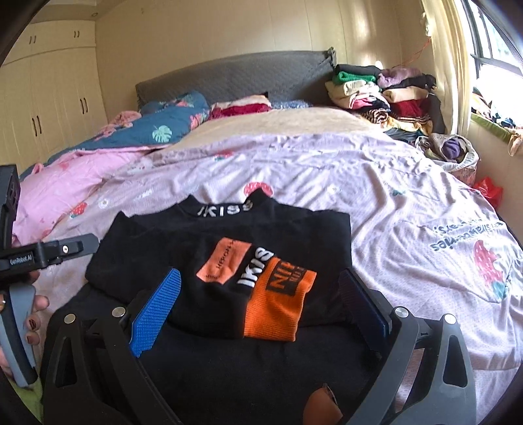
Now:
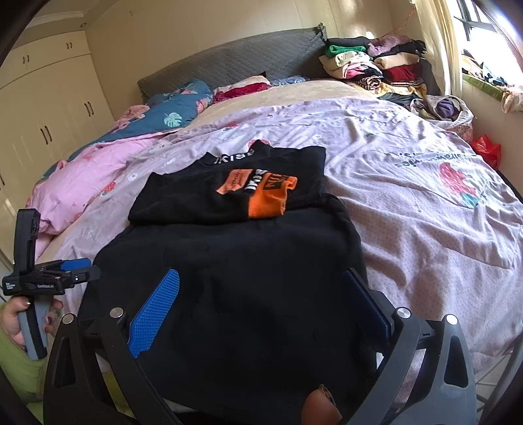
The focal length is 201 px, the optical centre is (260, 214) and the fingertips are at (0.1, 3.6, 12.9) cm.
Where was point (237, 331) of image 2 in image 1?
out of view
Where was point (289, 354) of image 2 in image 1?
out of view
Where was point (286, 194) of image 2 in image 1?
[301, 307]
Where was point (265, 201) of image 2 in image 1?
[270, 313]
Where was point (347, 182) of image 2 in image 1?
[380, 279]
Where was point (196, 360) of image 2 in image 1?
out of view
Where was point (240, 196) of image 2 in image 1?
[231, 297]
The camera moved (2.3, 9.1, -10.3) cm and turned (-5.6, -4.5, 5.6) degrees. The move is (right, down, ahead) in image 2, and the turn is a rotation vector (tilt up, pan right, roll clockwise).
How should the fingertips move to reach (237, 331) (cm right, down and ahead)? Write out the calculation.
Same point in image 1: out of view, so can't triangulate
Depth ≈ 16.6 cm
Right of the camera ≈ -2.1 cm
Down from the camera ≈ 11.0 cm
Offset = (right, down, depth) − fingertips = (-2.1, 11.0, 16.6) − (0.1, 3.6, 12.9) = (-2.2, 7.4, 3.7) cm
Between the fingers? no
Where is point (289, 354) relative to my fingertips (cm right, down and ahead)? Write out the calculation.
Same point in image 1: out of view, so can't triangulate
Depth ≈ 14.0 cm
Right of the camera ≈ 2.5 cm
Down from the camera ≈ 12.0 cm
Offset = (right, down, depth) − fingertips = (2.5, 12.0, 14.0) − (0.1, 3.6, 12.9) = (2.4, 8.4, 1.1) cm
Between the fingers? no
